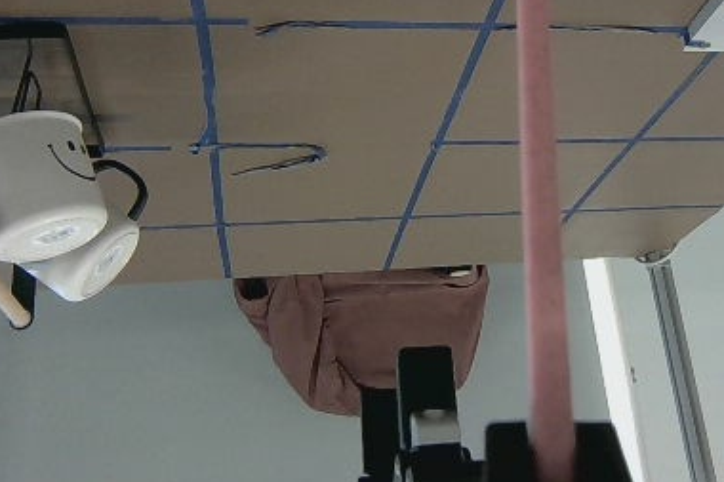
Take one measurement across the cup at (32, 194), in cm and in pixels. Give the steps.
Actual span ≈ 11.0 cm
Edge pixels: (10, 116), (51, 256)
Span in the image = sqrt((51 - 10)^2 + (256 - 116)^2) = 146 px
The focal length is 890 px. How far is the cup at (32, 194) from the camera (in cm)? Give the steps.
Distance = focal length * actual span / span in the image = 890 * 11.0 / 146 = 67.1 cm
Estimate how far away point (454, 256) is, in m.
1.365
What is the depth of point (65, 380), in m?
2.215
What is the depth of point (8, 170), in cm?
63.2
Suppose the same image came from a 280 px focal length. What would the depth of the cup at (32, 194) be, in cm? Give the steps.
Distance = focal length * actual span / span in the image = 280 * 11.0 / 146 = 21.1 cm
